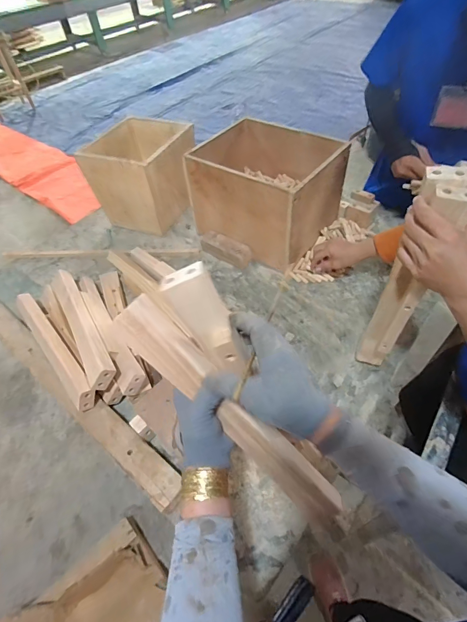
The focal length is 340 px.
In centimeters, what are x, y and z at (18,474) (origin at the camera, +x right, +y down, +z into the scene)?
(-89.4, 68.0, 139.9)

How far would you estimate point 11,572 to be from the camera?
1.150 metres

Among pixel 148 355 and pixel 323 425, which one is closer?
pixel 323 425

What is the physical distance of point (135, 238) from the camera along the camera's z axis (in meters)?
1.046

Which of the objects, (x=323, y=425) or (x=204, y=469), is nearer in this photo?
(x=323, y=425)

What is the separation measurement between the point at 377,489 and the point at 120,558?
1.103 metres

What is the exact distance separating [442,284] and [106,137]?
1.012m

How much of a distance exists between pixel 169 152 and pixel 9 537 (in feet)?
4.610

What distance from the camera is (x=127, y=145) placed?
1088 mm

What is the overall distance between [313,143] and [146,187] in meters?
0.446

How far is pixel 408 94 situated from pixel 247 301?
65.4cm

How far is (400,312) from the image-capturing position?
524 millimetres

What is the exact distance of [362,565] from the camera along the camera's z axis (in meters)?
1.129

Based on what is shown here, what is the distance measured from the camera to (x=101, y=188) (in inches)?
38.04

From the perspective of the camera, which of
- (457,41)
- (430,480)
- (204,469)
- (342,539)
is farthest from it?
(342,539)

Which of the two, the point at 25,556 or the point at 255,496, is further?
the point at 25,556

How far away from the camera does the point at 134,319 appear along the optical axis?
0.348m

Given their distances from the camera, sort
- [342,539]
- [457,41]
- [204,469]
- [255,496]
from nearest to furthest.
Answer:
1. [204,469]
2. [255,496]
3. [457,41]
4. [342,539]

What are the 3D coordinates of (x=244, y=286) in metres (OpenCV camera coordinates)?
(0.028, -0.062, 0.862)

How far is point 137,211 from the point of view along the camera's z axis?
1.006m

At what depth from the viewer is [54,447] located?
1443 millimetres

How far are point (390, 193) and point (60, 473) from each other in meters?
1.590

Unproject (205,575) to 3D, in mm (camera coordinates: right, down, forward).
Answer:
(-27, 256, 325)
